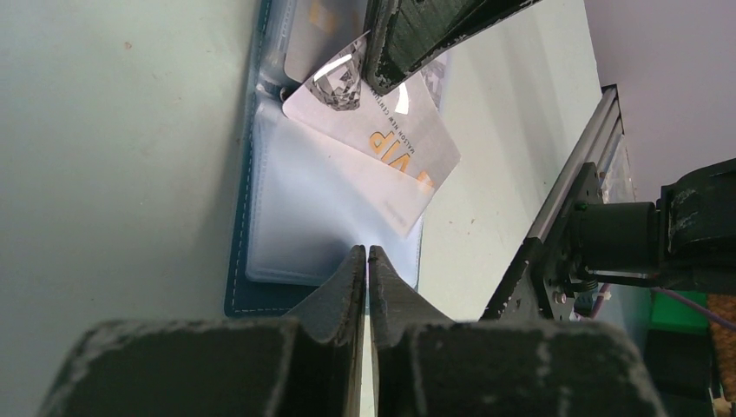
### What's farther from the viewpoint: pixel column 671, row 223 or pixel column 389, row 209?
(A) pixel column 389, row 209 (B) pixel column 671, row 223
B

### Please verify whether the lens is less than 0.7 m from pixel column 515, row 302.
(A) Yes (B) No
A

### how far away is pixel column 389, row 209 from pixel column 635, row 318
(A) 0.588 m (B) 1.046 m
A

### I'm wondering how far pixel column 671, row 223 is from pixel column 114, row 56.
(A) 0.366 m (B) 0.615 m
A

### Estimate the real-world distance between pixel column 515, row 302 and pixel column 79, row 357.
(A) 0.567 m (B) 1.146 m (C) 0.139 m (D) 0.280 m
D

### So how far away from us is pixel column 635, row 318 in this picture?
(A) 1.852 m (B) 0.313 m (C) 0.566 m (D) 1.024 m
C

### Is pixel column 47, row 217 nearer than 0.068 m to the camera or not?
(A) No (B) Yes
A

